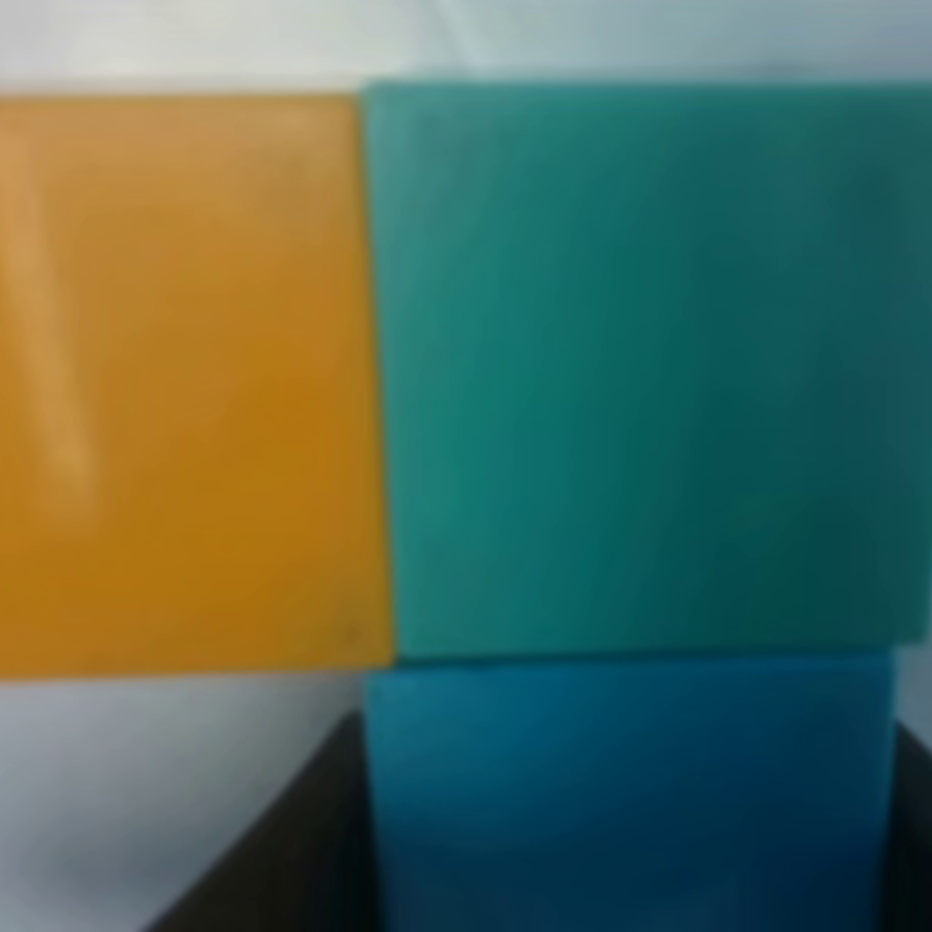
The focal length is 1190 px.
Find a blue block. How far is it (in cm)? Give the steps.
Location: (682, 794)
Edges: (374, 792), (888, 792)
Apparent size = 888 - 374 = 514 px
Real size ≈ 4.5 cm
Distance from the camera = focal length × real size / apparent size = 1190 × 4.5 / 514 = 10.4 cm
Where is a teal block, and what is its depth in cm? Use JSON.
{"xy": [669, 307], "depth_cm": 9.4}
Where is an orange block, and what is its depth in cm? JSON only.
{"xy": [157, 428], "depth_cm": 9.9}
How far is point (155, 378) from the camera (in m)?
0.098
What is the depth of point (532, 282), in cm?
9.3
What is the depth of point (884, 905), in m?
0.111
